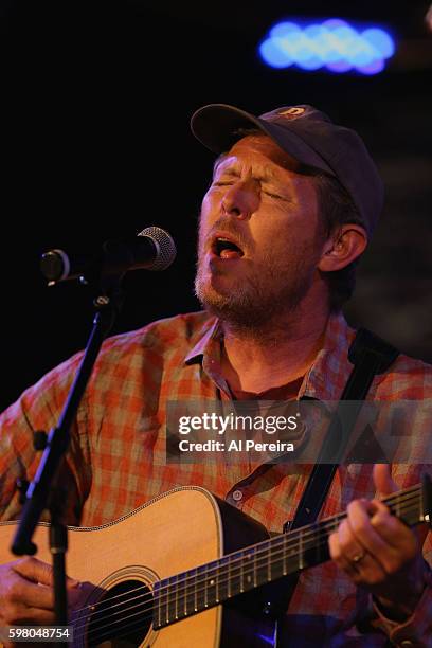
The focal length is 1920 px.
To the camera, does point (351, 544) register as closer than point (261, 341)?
Yes

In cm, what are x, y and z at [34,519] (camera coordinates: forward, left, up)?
(445, 42, -45)

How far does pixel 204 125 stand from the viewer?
7066mm

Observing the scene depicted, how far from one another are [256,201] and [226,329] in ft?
1.75

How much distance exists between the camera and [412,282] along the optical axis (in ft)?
29.5

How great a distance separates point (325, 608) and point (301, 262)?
150 centimetres

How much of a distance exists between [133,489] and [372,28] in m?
3.56

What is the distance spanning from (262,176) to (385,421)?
106cm

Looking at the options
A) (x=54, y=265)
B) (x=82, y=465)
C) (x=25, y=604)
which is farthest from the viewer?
(x=82, y=465)

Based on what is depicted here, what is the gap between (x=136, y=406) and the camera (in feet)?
22.2

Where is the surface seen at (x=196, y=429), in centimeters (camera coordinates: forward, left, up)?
(654, 7, -36)

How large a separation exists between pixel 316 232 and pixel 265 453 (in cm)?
105

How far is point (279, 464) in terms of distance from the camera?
6.16m

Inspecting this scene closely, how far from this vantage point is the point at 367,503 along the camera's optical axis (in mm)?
4703

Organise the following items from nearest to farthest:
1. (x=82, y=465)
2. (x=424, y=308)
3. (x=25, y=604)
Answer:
(x=25, y=604)
(x=82, y=465)
(x=424, y=308)

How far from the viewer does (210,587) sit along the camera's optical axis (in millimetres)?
5191

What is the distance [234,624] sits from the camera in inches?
203

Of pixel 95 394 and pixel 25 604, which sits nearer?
pixel 25 604

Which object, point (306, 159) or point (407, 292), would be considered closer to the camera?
point (306, 159)

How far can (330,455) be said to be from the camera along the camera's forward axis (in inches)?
239

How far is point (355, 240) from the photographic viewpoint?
7187 mm

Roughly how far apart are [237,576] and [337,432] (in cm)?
115

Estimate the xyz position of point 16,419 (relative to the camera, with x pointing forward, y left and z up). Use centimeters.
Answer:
(700, 73, -35)
